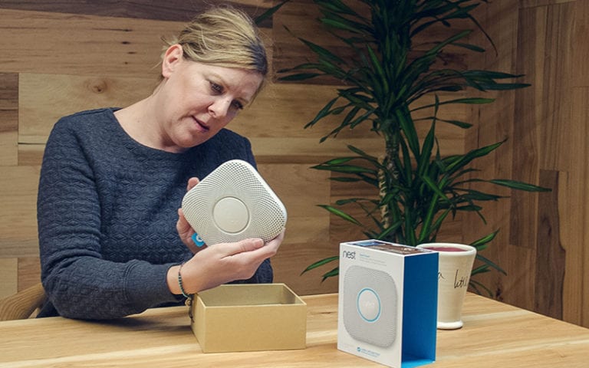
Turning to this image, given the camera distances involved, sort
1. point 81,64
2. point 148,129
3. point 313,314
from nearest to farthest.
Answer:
point 313,314 < point 148,129 < point 81,64

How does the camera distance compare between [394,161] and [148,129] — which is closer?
[148,129]

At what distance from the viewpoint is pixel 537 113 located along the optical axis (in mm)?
2930

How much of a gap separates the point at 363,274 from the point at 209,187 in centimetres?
31

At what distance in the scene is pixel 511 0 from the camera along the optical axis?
3062 mm

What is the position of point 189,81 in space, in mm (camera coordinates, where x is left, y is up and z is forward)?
(242, 235, 1662)

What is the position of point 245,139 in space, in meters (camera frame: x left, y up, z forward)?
(0.14, 0.12, 2.01)

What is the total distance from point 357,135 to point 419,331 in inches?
76.7

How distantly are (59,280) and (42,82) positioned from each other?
130 cm

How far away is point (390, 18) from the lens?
273cm

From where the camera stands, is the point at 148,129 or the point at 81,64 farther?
the point at 81,64

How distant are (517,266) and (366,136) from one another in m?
0.84

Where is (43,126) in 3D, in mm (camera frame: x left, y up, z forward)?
(884, 201, 2551)

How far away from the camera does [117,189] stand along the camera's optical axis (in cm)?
168

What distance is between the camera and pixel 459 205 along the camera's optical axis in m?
3.35

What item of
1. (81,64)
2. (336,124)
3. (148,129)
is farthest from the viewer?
(336,124)

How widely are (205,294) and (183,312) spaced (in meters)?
0.10

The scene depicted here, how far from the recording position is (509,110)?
3.09 m

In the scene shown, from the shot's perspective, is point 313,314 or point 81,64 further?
point 81,64

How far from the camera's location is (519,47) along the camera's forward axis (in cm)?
302

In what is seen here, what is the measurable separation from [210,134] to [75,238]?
1.40 ft

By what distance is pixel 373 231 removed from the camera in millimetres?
3008

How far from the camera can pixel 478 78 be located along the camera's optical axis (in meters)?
2.78
